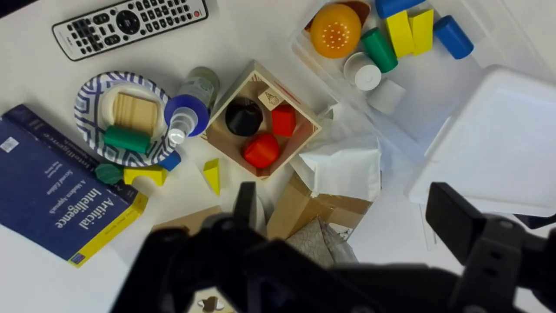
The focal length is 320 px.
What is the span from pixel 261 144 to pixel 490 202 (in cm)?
38.2

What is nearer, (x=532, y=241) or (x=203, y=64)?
(x=532, y=241)

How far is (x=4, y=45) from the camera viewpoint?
1.402ft

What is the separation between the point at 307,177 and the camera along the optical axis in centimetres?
49.4

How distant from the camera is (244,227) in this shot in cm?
11.4

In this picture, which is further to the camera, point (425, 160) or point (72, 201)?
point (72, 201)

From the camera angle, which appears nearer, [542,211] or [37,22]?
[37,22]

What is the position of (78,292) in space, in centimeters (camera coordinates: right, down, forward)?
(-42.1, 28.1, 66.2)

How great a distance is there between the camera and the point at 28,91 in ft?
1.502

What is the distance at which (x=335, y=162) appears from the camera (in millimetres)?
446

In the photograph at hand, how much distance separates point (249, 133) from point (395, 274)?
0.402 metres

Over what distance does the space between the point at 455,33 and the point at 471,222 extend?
1.347 ft

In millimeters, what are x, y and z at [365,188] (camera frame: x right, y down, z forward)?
(115, 43, 438)

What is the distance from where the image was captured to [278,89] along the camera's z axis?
433 millimetres

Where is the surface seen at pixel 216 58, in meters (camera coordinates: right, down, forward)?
(-0.093, -0.141, 0.456)

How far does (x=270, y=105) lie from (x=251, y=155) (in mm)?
82

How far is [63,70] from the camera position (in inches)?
17.64

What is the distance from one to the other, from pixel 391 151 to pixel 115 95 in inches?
18.09

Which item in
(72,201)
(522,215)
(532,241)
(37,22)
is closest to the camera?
(532,241)

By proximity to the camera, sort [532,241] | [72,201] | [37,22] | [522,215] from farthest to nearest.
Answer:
[522,215] > [72,201] > [37,22] > [532,241]

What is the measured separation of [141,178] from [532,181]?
645mm

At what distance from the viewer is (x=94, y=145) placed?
1.549 feet

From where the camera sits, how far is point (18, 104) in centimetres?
46.6
